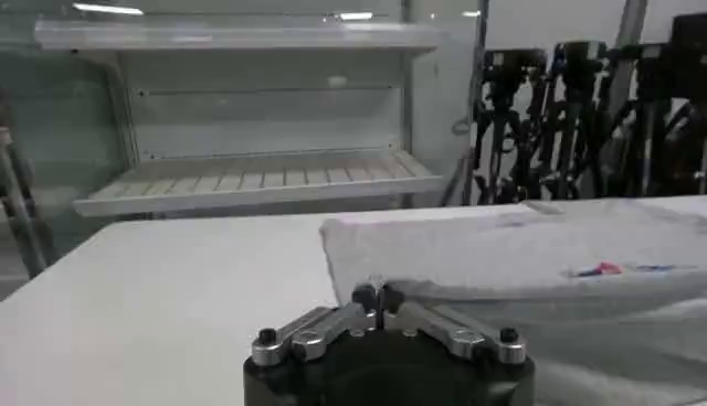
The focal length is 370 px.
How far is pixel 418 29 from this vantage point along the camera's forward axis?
0.89m

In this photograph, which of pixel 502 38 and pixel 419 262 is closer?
pixel 419 262

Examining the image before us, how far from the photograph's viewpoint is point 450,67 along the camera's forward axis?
92.5cm

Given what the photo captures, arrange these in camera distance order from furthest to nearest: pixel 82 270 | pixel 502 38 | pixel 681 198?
pixel 502 38
pixel 681 198
pixel 82 270

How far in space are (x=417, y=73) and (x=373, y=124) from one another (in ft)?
0.77

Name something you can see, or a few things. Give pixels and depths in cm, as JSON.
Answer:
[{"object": "grey cloth", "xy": [497, 259], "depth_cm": 44.5}]

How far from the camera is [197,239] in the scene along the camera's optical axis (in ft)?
1.67

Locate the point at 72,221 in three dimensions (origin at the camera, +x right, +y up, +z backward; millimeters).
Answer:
(-661, -31, -847)

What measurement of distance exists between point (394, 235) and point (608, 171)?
4.118ft

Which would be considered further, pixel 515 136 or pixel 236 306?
pixel 515 136

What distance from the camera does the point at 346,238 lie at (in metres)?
0.51

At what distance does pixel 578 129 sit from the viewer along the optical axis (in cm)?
129.2

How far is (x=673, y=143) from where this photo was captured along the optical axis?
4.023 ft

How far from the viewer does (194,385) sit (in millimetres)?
276

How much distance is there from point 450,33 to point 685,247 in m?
0.68

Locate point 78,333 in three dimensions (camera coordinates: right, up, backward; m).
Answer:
(-0.252, -0.115, -0.331)

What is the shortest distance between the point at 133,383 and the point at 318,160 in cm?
94.8

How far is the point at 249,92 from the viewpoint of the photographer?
3.872 feet
